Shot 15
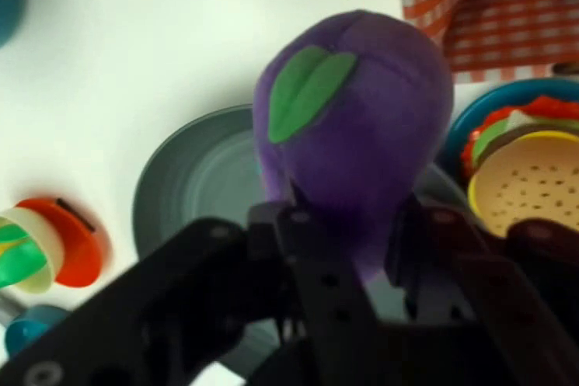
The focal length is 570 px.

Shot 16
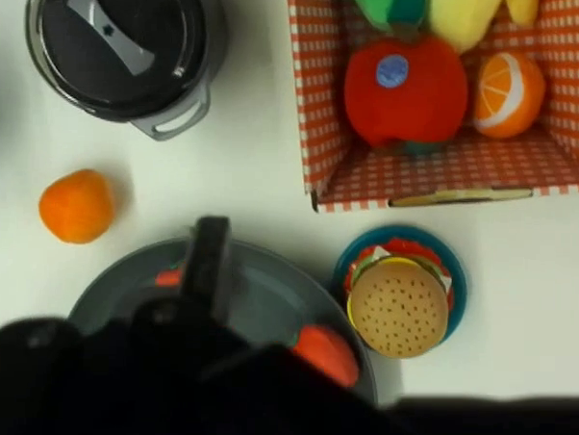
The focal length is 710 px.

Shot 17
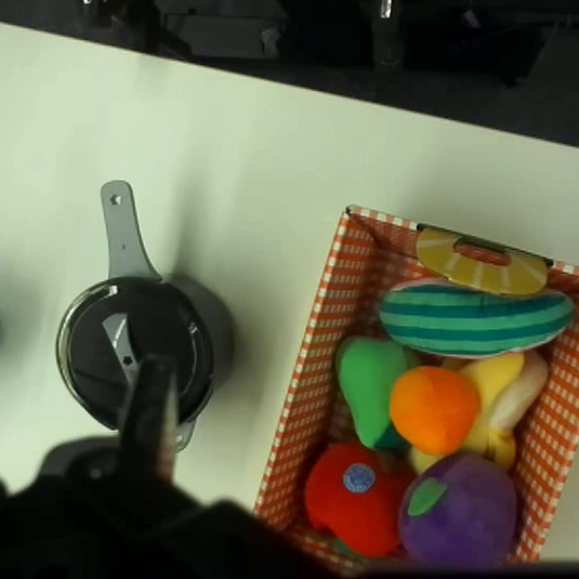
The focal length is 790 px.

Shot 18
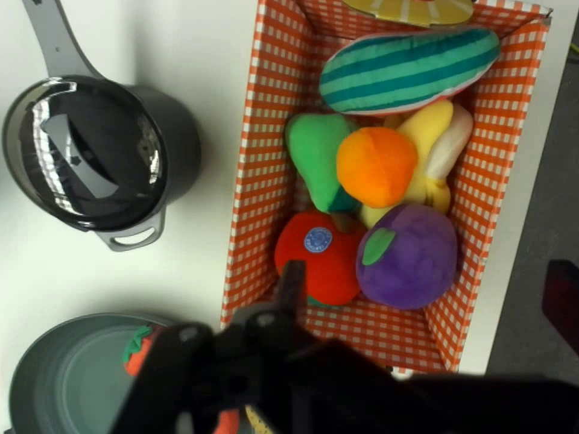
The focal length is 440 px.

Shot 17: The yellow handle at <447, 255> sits 18.8 inches from the camera.
